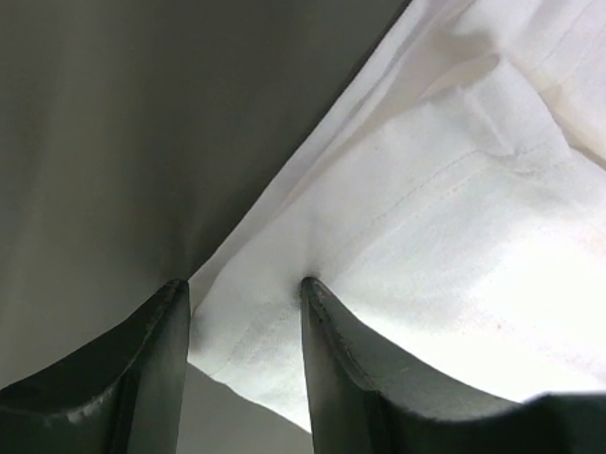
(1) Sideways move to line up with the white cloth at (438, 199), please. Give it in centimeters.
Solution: Something like 5.0 centimeters to the right.
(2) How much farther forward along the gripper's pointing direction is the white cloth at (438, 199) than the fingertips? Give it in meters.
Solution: Estimated 0.010 meters.
